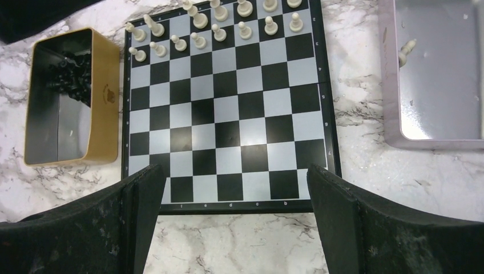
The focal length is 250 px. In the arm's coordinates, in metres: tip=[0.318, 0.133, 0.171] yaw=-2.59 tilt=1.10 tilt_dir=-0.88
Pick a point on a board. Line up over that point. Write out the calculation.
Board: at (229, 111)
Where the gripper would land: (272, 179)
Gap right in the picture ≈ -0.050 m
Gap up in the picture ≈ 0.083 m
Picture right, in the arm's axes = (cos(yaw), sin(yaw)) = (cos(-2.59), sin(-2.59)) = (-0.852, -0.524)
Picture up, in the arm's axes = (-sin(yaw), cos(yaw)) = (0.524, -0.852)
Move = gap right × picture right + gap up × picture up = -0.050 × (-0.852, -0.524) + 0.083 × (0.524, -0.852) = (0.086, -0.045) m
New position = tip + move = (0.318, 0.133) + (0.086, -0.045) = (0.404, 0.088) m
Length of the move = √(0.086² + (-0.045)²) = 0.097 m
Lined up before moving (within 0.02 m)? 0.097 ≥ 0.02, so no
